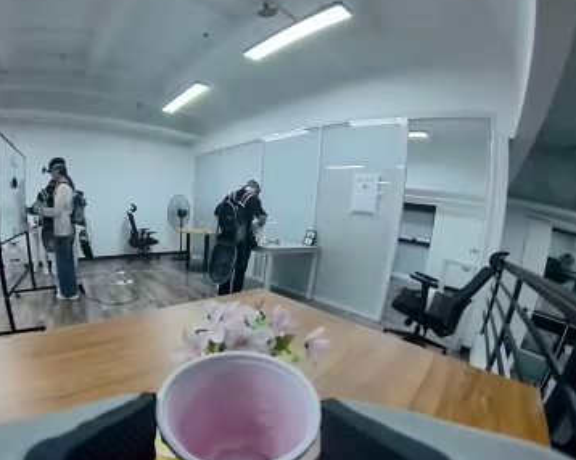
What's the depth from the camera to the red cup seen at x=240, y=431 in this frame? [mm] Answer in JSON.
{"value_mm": 98}
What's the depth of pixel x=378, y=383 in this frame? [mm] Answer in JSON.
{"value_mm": 449}
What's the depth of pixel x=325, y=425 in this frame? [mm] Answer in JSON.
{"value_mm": 78}
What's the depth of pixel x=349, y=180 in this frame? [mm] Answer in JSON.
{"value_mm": 3193}
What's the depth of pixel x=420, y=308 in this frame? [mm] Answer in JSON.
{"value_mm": 1978}
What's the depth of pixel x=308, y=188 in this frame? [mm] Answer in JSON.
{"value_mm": 3547}
